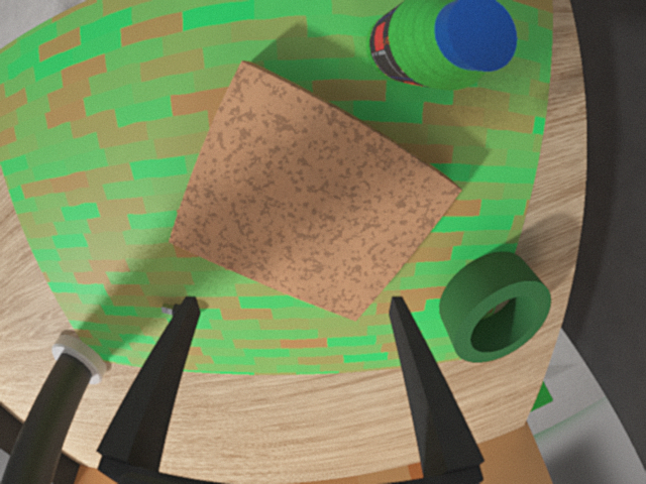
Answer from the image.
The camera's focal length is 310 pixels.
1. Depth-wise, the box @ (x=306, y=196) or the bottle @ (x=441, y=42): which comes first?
the bottle
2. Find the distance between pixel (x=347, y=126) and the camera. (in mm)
approximately 185 mm
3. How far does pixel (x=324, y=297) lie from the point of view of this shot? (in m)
approximately 0.255 m
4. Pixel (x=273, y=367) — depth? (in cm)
approximately 34.4 cm
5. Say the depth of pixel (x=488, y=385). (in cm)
approximately 40.3 cm
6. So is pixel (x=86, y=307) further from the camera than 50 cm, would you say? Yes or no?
no
